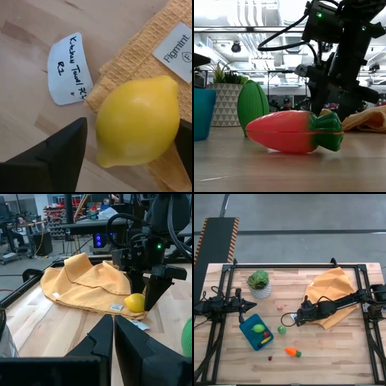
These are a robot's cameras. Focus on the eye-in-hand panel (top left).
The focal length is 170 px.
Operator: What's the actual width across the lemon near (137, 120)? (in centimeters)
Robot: About 4.4 cm.
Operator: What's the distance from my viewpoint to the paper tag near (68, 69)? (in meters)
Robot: About 0.124 m.
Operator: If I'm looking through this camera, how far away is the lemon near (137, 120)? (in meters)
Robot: About 0.084 m.
